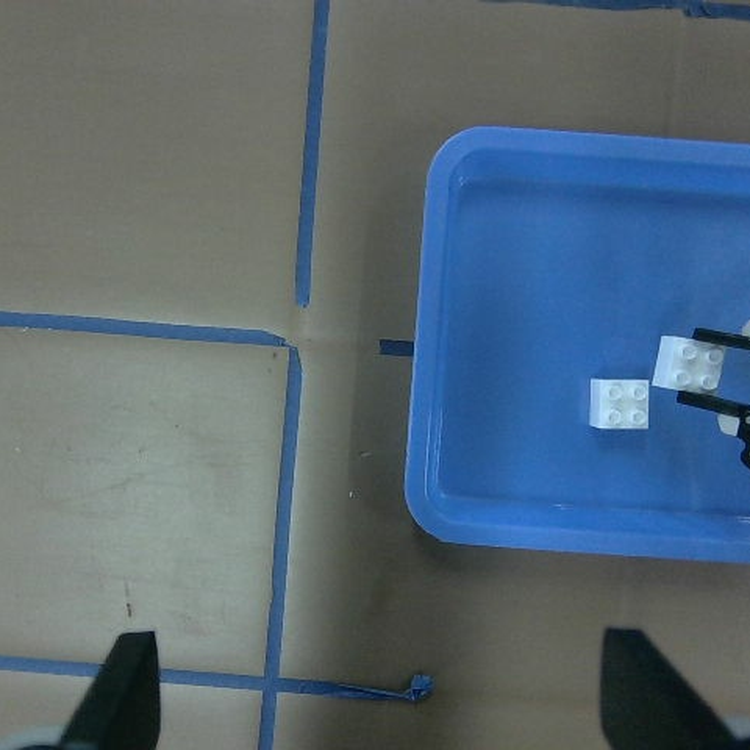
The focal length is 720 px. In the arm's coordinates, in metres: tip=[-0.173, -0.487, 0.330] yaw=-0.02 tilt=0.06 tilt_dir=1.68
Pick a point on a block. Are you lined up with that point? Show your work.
Block: at (621, 402)
Going straight down, the gripper lands at: (350, 440)
Error right in the picture ~ 0.177 m
Error up in the picture ~ 0.027 m
Picture right, in the arm's axes = (cos(yaw), sin(yaw)) = (cos(-0.02), sin(-0.02)) = (1.000, -0.020)
Picture up, in the arm's axes = (-sin(yaw), cos(yaw)) = (0.020, 1.000)
Move = error right * picture right + error up * picture up = 0.177 * (1.000, -0.020) + 0.027 * (0.020, 1.000) = (0.178, 0.023) m
New position = tip + move = (-0.173, -0.487) + (0.178, 0.023) = (0.005, -0.464) m
Distance to move = sqrt(0.178**2 + 0.023**2) = 0.179 m
Lined up (within 0.02 m)? 0.179 >= 0.02, so no
